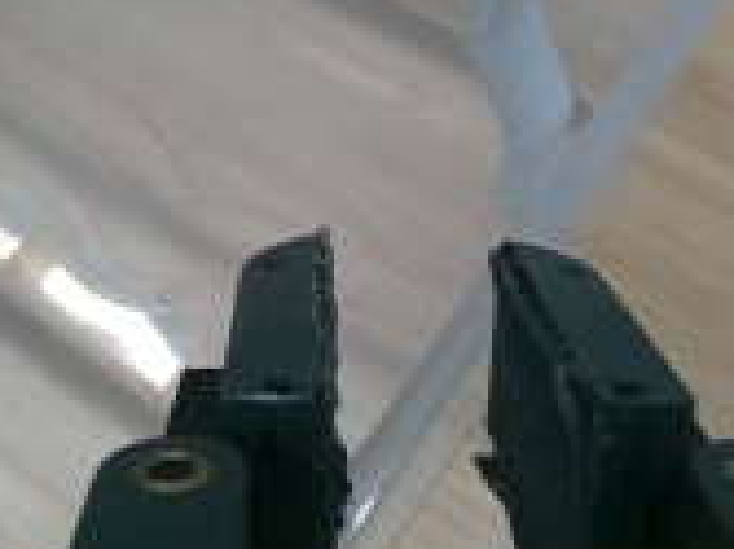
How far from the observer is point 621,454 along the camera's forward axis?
0.251 ft

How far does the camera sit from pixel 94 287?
22.6 centimetres

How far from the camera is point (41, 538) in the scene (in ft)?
0.648

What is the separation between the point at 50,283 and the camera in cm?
22.6

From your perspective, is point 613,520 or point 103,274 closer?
point 613,520

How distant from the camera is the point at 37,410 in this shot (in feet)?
0.691

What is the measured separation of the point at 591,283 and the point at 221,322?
134 millimetres

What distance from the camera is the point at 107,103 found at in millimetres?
252

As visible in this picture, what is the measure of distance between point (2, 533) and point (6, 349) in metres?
0.043

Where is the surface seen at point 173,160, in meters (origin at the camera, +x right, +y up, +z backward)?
(-0.050, 0.029, -0.243)

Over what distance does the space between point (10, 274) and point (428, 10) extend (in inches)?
5.23

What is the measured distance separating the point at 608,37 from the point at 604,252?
69 mm

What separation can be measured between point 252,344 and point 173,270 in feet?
0.483

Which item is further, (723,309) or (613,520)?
(723,309)

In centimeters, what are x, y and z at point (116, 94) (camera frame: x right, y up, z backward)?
(-6.8, 4.9, -25.4)

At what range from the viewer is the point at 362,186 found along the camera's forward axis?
239 mm

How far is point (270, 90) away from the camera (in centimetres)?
25.4

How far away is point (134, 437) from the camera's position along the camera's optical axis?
8.16 inches

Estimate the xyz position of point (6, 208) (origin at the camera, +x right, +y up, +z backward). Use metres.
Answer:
(-0.091, 0.017, -0.236)

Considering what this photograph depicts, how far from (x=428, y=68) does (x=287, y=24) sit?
42 millimetres
